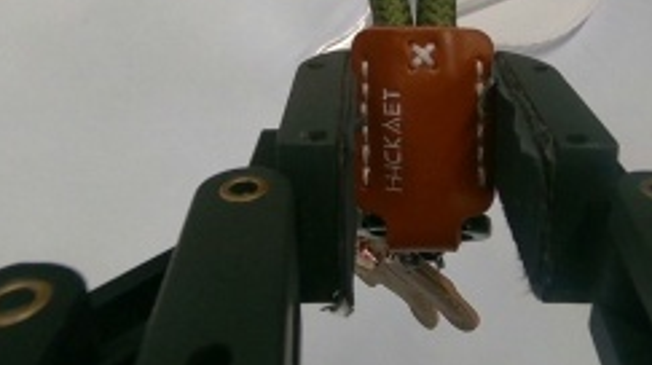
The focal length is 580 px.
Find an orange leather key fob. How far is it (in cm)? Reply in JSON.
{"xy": [422, 65], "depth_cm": 9.8}
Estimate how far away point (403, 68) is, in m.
0.098
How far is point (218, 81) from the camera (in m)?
0.310
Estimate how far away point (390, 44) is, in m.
0.098
